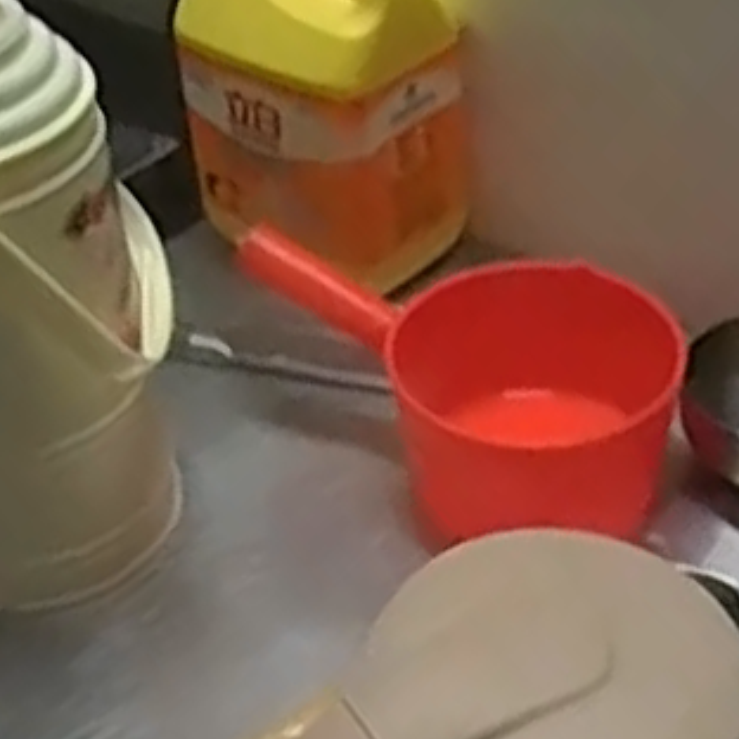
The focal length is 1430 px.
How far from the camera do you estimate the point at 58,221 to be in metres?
0.75

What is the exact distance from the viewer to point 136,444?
0.83 m

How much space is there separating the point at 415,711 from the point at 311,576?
0.40 metres

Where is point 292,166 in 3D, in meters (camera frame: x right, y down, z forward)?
(-0.057, -0.150, 1.050)

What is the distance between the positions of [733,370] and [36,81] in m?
0.46

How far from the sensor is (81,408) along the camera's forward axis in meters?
0.80

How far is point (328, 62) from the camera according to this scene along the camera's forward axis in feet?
3.17

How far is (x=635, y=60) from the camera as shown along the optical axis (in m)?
1.22

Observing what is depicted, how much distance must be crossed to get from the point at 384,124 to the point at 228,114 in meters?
0.13

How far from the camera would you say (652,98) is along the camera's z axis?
1.23m

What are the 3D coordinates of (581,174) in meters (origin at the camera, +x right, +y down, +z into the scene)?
(0.191, -0.177, 1.279)

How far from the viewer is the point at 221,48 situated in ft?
3.36

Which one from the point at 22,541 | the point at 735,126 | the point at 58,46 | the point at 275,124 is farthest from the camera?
the point at 735,126

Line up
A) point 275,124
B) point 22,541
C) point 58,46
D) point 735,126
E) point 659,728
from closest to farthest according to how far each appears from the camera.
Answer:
point 659,728
point 58,46
point 22,541
point 275,124
point 735,126

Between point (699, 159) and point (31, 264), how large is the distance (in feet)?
2.22

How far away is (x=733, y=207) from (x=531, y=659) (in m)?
0.80

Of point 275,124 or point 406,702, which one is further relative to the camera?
point 275,124

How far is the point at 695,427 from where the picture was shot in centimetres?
87.9

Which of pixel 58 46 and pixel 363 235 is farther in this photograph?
pixel 363 235

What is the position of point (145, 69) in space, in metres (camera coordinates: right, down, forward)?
(-0.218, -0.292, 1.370)

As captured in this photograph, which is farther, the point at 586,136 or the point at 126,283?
the point at 586,136

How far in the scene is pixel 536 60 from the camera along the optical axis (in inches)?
48.32

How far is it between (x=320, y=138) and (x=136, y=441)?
0.29 m
